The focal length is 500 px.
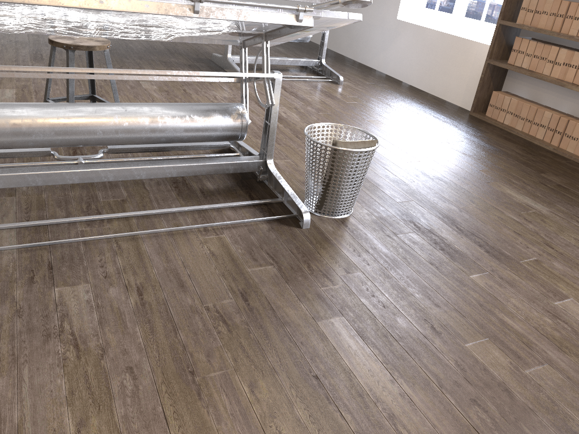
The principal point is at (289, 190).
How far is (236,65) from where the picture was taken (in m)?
4.60

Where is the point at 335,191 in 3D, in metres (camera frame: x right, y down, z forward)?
(0.21, 0.00, 2.28)

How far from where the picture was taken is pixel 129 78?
2366 millimetres

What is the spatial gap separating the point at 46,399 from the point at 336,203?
142 centimetres

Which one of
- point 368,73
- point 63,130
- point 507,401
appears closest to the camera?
point 507,401

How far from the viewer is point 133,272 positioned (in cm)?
178

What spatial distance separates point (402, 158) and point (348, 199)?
41.6 inches

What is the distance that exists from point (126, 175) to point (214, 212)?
426 millimetres

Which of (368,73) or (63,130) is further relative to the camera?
(368,73)

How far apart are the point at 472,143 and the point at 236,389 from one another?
2954 millimetres

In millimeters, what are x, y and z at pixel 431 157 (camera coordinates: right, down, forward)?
(940, -219, 3324)

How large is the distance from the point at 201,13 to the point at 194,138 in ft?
2.73

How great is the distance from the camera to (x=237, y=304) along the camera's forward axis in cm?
170

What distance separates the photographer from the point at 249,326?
1608mm

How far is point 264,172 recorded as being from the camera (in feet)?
8.61

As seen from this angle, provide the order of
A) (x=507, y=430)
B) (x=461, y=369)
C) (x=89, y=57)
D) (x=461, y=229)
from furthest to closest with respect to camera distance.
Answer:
(x=89, y=57) > (x=461, y=229) > (x=461, y=369) > (x=507, y=430)

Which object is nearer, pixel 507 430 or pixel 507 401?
pixel 507 430

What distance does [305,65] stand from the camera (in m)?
5.12

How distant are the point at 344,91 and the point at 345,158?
2.64 meters

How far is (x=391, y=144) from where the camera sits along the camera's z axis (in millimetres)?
3462

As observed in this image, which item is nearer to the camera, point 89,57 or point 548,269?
point 548,269

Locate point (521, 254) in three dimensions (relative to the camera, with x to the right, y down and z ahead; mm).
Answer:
(1062, 292, 2292)

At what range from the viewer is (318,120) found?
373 centimetres
